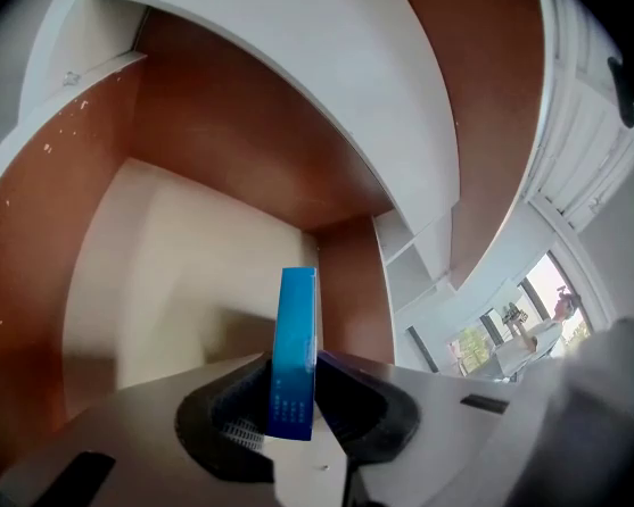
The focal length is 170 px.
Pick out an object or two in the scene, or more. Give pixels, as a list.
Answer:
- open drawer (43, 262)

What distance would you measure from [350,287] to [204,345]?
0.17 metres

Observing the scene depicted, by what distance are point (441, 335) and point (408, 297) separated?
213.5cm

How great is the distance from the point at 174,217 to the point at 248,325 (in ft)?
0.38

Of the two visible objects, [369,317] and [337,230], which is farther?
[337,230]

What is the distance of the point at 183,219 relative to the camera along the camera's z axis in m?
0.12

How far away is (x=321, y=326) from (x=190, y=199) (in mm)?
208

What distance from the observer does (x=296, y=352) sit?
82mm

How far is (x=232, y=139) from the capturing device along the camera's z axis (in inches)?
4.58

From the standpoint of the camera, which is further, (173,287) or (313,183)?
(313,183)

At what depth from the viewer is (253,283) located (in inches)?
6.16

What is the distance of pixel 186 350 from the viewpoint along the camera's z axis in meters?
0.09

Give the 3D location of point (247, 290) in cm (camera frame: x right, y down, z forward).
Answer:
(-6.5, 3.4, 15.0)

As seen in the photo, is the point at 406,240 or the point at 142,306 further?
the point at 406,240

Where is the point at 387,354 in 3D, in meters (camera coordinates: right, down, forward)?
(0.077, 0.104, 0.159)

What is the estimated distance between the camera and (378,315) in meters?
0.18

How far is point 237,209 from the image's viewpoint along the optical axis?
0.555ft

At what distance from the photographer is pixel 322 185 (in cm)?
17.7
